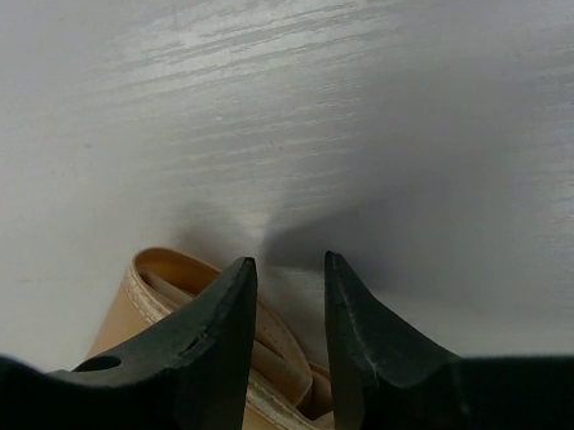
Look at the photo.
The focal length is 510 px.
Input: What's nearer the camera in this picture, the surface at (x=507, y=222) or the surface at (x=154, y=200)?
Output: the surface at (x=507, y=222)
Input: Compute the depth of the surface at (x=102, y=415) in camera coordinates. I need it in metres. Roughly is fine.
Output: 0.05 meters
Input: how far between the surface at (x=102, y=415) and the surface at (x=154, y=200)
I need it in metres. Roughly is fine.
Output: 0.12 meters
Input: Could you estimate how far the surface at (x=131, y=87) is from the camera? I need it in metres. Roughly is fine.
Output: 0.15 meters
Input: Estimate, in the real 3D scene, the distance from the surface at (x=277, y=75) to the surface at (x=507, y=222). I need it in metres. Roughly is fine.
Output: 0.07 meters
